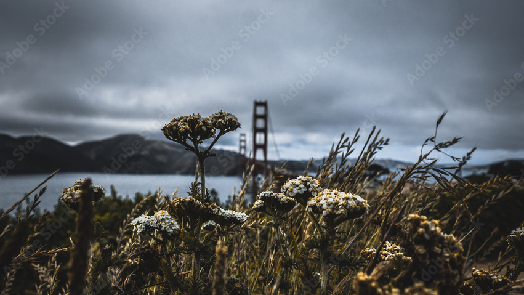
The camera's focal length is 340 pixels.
Q: What is the length of the white yarrow flower cluster at (337, 205) at its widest or tallest, whichever is longer? A rough figure will do.
A: 64 mm
